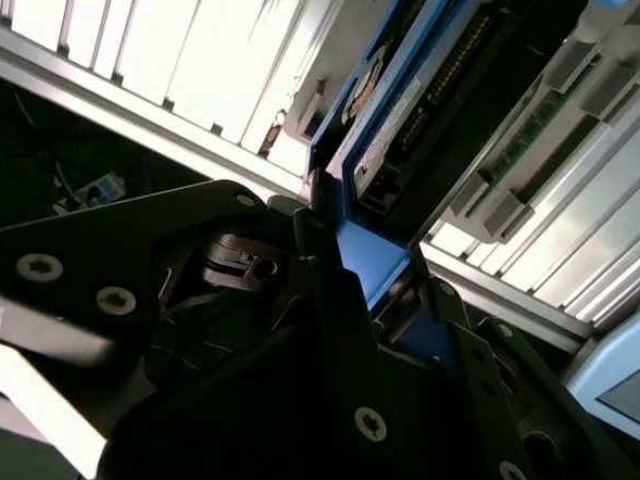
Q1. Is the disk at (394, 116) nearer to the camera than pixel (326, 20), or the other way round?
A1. The disk at (394, 116), by the look of it.

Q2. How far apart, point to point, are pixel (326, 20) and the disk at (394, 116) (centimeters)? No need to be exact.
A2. That's roughly 20 cm.

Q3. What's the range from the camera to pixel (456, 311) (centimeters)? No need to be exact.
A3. Roughly 12 cm from the viewpoint.

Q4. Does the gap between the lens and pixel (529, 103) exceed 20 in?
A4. no

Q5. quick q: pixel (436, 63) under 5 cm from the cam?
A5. no

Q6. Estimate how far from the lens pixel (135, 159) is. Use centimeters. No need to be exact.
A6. Roughly 124 cm.

